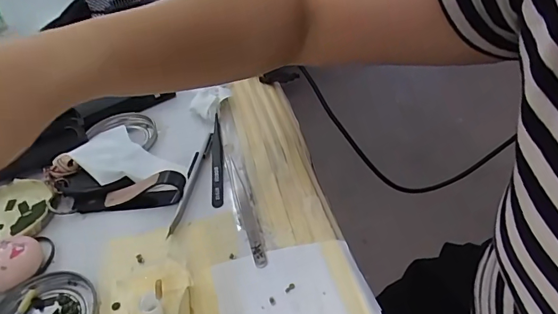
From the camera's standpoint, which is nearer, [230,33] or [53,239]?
[230,33]

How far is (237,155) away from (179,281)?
0.168 m

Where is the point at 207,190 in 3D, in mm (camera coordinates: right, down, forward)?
(-66, 31, 388)

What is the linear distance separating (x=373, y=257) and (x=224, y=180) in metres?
0.961

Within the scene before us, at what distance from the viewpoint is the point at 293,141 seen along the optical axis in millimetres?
430

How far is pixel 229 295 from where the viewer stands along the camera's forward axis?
30.8 centimetres

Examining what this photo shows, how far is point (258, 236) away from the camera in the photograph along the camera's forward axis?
1.140 ft

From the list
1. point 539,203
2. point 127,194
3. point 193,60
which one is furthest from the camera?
point 127,194

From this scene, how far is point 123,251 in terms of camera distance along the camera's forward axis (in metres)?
0.351

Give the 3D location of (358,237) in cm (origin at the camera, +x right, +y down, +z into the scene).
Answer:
(24.3, 24.5, 128.4)

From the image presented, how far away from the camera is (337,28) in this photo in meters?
0.347

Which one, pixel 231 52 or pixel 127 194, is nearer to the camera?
pixel 231 52

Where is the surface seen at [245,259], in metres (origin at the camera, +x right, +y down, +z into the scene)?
(-0.026, 0.081, 0.333)

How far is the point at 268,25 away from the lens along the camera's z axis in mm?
322

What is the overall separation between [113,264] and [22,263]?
0.225 feet

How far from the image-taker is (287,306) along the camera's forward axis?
0.978 feet

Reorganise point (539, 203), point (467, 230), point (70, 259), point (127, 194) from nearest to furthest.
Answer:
point (539, 203), point (70, 259), point (127, 194), point (467, 230)

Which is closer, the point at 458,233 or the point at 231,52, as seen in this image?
the point at 231,52

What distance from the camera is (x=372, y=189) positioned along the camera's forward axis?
1353 millimetres

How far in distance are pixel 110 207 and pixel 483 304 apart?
1.122 ft

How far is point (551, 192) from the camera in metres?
0.228

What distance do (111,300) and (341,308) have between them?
0.559 feet

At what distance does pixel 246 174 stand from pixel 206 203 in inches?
1.94
